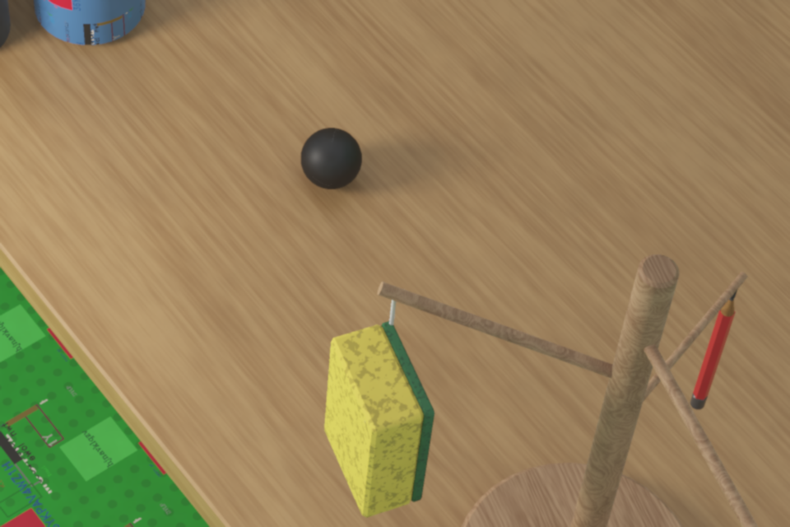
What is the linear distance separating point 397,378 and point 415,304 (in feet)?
0.133

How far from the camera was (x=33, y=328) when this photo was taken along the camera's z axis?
8.408ft

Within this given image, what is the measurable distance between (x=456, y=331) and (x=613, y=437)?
0.912 ft

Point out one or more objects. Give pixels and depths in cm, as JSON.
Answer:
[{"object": "sponge", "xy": [378, 418], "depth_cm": 117.6}, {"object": "ball", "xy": [331, 158], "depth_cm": 154.0}]

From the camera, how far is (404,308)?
1.519 metres

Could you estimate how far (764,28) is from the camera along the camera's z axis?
1685mm

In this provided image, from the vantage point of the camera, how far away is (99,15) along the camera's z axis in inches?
63.11

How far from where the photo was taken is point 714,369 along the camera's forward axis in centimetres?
137.4

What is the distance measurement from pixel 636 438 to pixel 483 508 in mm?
122

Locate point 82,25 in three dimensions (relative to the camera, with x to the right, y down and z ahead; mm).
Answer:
(-223, -170, 1610)

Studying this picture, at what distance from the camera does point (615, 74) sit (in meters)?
1.649

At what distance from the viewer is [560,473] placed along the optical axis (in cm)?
143.6

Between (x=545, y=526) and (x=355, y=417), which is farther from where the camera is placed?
(x=545, y=526)

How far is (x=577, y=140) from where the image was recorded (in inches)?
63.45

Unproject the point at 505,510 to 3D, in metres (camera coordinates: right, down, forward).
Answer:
(0.070, 0.155, 1.418)

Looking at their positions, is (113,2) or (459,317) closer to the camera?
(459,317)

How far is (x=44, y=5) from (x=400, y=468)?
55.2 centimetres

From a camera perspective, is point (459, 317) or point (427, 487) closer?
point (459, 317)
